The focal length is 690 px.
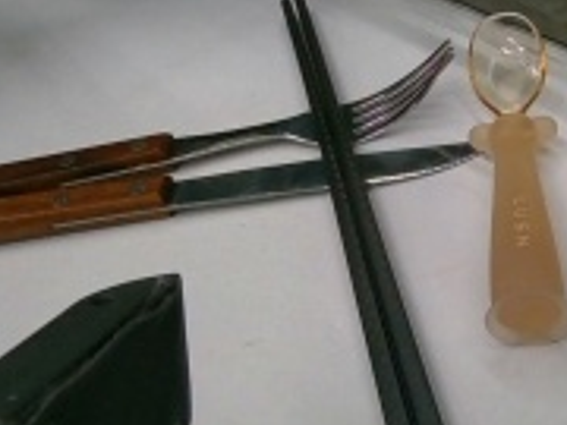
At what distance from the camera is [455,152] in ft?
0.710

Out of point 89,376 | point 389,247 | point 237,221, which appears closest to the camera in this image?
point 89,376

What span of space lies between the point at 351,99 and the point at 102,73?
127 millimetres

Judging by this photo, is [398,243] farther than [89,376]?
Yes

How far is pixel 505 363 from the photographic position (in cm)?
15.8

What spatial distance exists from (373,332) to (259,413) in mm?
34

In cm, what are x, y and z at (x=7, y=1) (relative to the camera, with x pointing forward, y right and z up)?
(42.5, -14.7, 11.6)

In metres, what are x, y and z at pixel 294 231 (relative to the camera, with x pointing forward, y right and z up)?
(0.216, 0.004, -0.006)

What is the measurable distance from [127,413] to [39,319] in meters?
0.158

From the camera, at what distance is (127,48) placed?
340 mm

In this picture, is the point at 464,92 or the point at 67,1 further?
the point at 67,1

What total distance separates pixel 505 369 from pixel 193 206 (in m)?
0.119

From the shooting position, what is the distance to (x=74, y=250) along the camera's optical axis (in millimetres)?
243

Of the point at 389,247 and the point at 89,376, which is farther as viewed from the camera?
the point at 389,247

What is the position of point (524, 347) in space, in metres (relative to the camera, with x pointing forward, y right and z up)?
(0.159, 0.059, -0.033)

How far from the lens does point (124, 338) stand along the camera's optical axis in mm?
77

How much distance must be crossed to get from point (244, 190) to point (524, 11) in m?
0.123

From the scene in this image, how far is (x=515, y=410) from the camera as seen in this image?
14.8 centimetres

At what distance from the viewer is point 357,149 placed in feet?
0.769

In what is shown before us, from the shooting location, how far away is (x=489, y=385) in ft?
0.509

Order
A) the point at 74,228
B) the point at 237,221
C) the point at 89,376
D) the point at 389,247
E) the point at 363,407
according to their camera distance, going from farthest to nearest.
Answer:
the point at 74,228 > the point at 237,221 > the point at 389,247 > the point at 363,407 > the point at 89,376

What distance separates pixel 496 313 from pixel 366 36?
16.2 cm

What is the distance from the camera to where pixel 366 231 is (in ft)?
0.650
